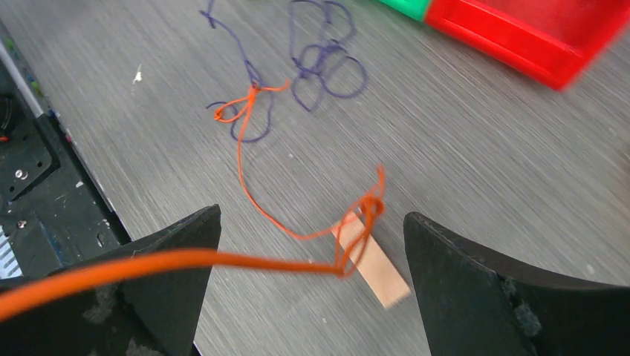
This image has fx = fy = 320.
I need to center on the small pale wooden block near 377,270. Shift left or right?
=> right
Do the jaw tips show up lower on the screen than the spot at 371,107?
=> Yes.
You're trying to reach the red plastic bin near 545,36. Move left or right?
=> Right, judging by the image.
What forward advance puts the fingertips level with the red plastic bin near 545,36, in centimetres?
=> The red plastic bin near 545,36 is 14.0 cm ahead.
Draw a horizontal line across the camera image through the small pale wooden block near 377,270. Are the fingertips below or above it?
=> In the camera image, the fingertips are above the small pale wooden block near 377,270.
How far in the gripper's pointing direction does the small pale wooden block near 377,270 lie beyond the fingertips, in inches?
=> It's 0.9 in.
